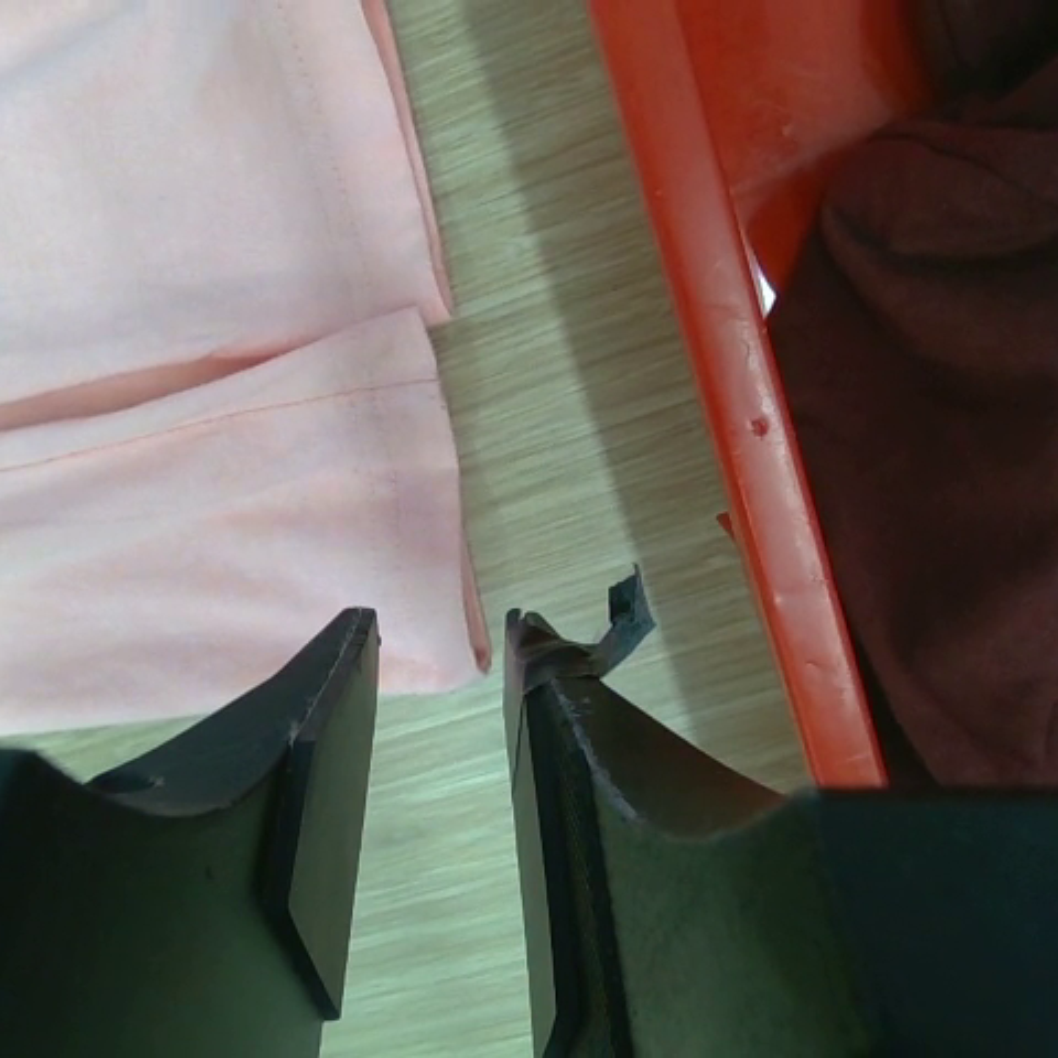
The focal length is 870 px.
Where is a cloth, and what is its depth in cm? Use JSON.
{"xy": [133, 563], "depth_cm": 25.3}
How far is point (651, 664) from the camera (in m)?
0.25
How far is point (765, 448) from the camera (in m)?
0.16
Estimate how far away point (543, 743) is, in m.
0.10
